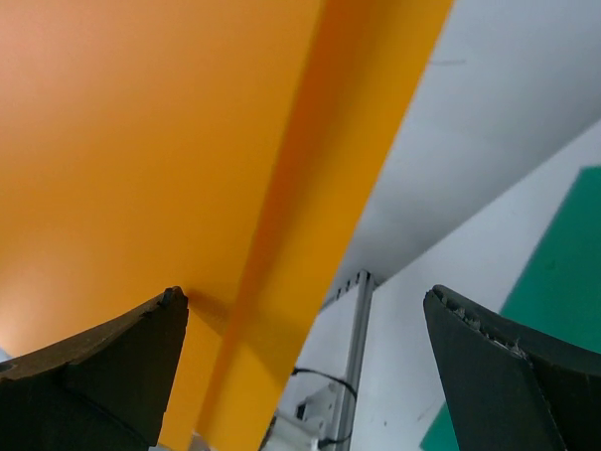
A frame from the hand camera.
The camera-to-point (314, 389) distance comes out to 58.3 cm.
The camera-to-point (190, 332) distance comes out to 15.8 cm.
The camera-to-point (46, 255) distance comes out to 18.7 cm.
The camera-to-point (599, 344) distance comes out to 26.2 cm.
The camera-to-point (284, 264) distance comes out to 13.4 cm.
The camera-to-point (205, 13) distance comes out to 11.9 cm.
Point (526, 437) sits 7.8 cm from the camera.
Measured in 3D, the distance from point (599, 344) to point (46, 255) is 34.4 cm.
